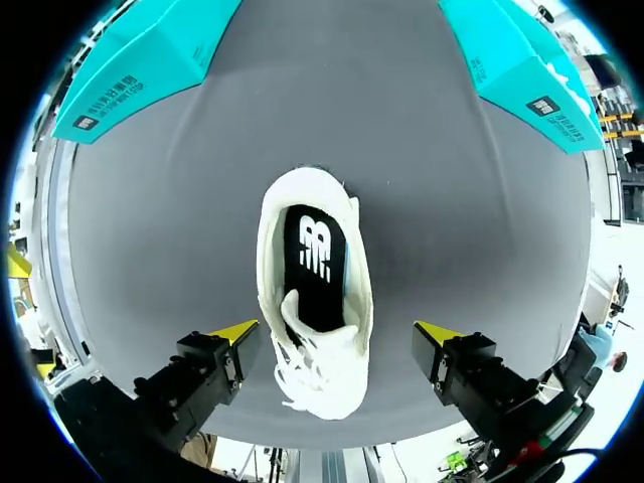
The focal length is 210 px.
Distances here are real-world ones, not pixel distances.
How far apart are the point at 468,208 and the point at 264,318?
0.944ft

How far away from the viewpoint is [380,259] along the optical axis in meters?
0.231

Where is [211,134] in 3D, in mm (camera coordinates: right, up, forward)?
(-150, 135, 193)

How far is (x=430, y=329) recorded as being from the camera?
92 mm

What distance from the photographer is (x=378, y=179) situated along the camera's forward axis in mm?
218

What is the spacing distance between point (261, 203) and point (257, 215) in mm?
14

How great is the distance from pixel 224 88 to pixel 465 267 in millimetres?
391

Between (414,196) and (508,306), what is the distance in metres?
0.261

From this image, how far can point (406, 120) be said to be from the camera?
20.8 centimetres

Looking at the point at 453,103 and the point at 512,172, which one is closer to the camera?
the point at 453,103

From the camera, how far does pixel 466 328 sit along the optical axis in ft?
0.848

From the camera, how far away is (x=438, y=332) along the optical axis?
0.087m

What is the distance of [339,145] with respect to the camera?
0.209 metres

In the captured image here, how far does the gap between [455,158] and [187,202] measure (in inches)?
13.12

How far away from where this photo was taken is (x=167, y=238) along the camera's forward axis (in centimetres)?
20.7

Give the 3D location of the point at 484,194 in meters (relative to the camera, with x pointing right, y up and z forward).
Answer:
(0.198, 0.072, 0.230)

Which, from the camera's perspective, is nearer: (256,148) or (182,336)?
(256,148)

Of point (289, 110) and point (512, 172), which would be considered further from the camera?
point (512, 172)

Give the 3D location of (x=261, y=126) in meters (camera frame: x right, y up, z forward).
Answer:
(-0.086, 0.136, 0.198)

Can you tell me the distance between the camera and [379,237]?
0.227 meters

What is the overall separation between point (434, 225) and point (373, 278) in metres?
0.094
